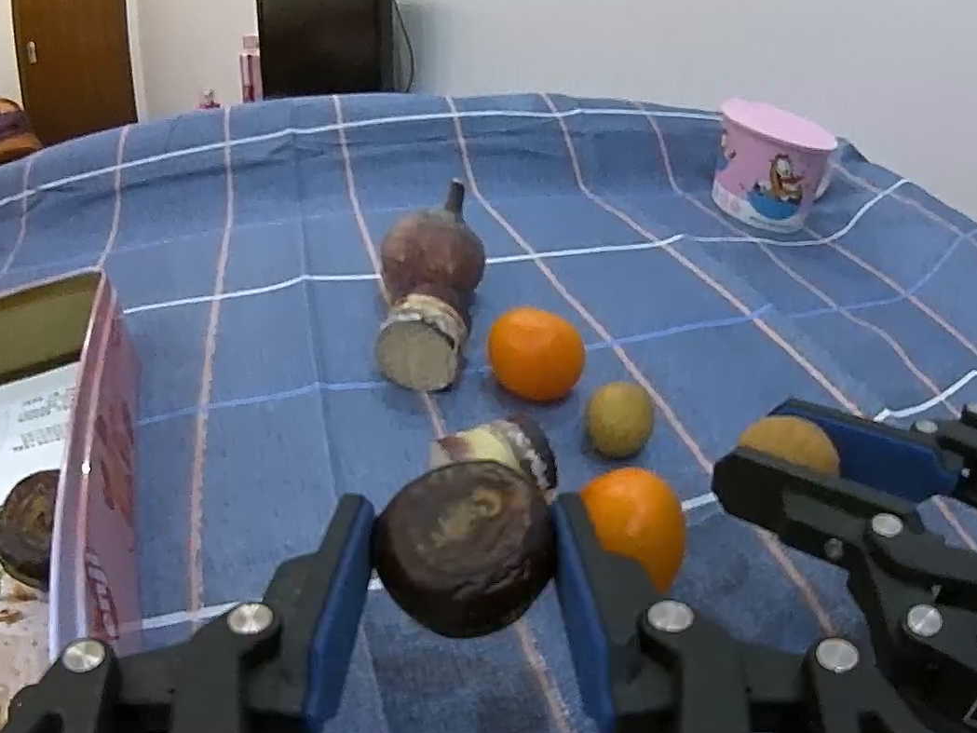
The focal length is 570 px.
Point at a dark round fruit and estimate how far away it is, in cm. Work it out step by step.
Position in the image: (464, 543)
Edge pixels: (389, 593), (545, 504)
Apparent size = √((545 − 389)² + (593 − 504)²) = 180 px
Real size ≈ 3.6 cm
Depth = focal length × real size / apparent size = 570 × 3.6 / 180 = 11.4 cm
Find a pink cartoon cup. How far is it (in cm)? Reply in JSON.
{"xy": [774, 156], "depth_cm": 35.8}
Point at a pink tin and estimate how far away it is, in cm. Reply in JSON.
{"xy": [65, 320], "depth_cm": 21.2}
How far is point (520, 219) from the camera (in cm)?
36.9
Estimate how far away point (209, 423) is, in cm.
20.3
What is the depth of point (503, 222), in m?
0.36
